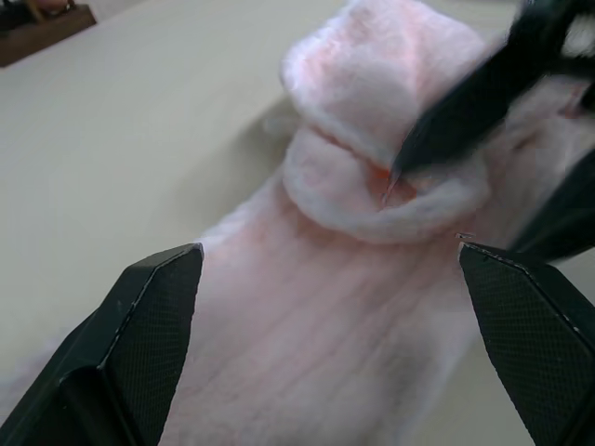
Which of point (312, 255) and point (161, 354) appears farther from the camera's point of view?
point (312, 255)

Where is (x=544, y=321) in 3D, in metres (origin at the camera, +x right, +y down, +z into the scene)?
(0.045, 0.018, 0.066)

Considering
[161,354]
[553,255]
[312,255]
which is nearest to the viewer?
[161,354]

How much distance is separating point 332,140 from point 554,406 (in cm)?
12.8

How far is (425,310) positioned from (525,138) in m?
0.106

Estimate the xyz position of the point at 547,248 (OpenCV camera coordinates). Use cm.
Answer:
(6.7, 0.6, 9.8)

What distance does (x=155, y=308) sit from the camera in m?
0.070

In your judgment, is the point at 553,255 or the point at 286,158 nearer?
the point at 553,255

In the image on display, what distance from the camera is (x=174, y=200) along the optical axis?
190 mm

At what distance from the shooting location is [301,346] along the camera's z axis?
129 mm

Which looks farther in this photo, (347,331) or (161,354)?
(347,331)

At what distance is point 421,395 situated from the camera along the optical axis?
0.114m

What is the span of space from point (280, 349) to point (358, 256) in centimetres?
4.8

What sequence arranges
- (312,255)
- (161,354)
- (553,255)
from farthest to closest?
(312,255)
(553,255)
(161,354)

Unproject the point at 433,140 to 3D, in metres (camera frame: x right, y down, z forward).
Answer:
(0.049, -0.031, 0.133)

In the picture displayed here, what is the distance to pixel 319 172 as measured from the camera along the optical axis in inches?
6.29

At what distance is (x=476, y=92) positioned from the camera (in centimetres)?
13.5

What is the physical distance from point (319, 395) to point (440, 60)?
16.0cm

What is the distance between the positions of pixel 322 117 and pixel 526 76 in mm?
81

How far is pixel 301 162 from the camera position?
0.535 feet

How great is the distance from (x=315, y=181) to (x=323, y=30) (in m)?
0.091

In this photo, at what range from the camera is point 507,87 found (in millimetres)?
137

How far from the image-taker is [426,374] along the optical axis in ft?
0.388
